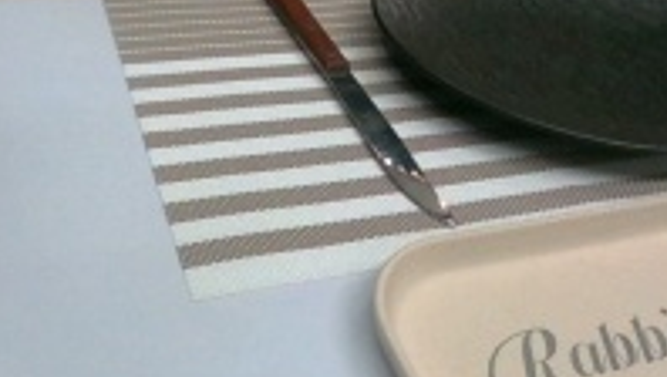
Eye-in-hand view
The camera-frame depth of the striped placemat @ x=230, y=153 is 30 cm.
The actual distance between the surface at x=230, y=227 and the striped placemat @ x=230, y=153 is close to 4 cm.
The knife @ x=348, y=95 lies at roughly 34 cm from the camera.
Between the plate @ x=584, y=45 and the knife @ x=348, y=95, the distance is 15 cm.
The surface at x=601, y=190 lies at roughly 32 cm from the camera.
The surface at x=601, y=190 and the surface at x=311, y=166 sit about 12 cm from each other.
